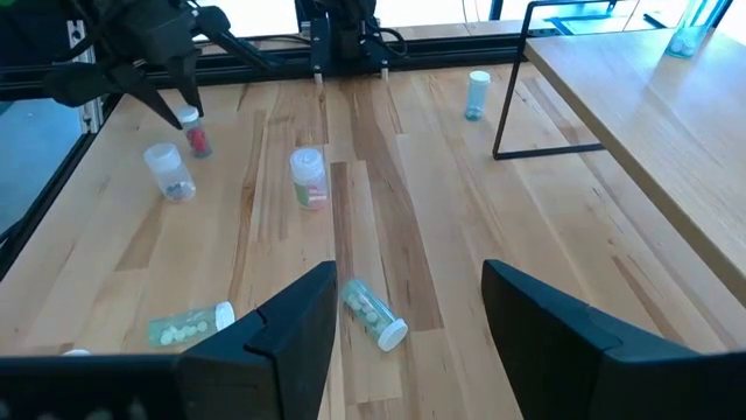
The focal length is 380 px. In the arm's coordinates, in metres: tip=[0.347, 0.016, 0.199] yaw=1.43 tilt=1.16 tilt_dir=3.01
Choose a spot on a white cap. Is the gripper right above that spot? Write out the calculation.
White cap: pixel (392, 336)
Going straight down, the gripper lands: below the picture
Gap right in the picture ≈ -0.006 m
Gap up in the picture ≈ 0.079 m
Picture right, in the arm's axes = (cos(yaw), sin(yaw)) = (cos(1.43), sin(1.43)) = (0.140, 0.990)
Picture up, in the arm's axes = (-sin(yaw), cos(yaw)) = (-0.990, 0.140)
Move = gap right × picture right + gap up × picture up = -0.006 × (0.140, 0.990) + 0.079 × (-0.990, 0.140) = (-0.079, 0.005) m
Target = tip + move = (0.347, 0.016) + (-0.079, 0.005) = (0.268, 0.021) m
Distance to move = √((-0.079)² + 0.005²) = 0.079 m
Lined up (within 0.02 m)? 0.079 ≥ 0.02, so no
